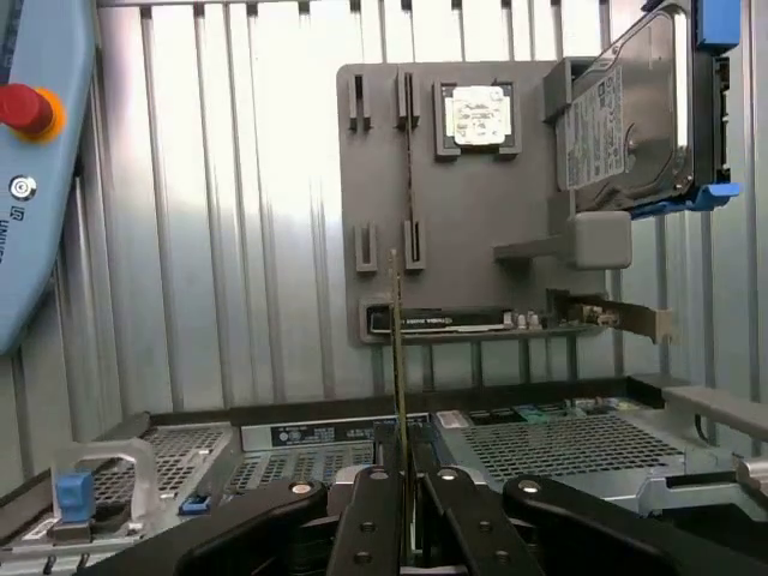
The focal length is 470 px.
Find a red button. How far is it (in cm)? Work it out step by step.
Location: (25, 108)
Endpoints: (27, 87), (27, 135)
Size in the image = 135 - 87 = 48 px
Physical size: about 2.9 cm
Depth = focal length * physical size / size in the image = 470 * 2.9 / 48 = 28.4 cm
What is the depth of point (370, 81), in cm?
35.8
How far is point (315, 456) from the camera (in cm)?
34.0
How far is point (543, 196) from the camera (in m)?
0.369
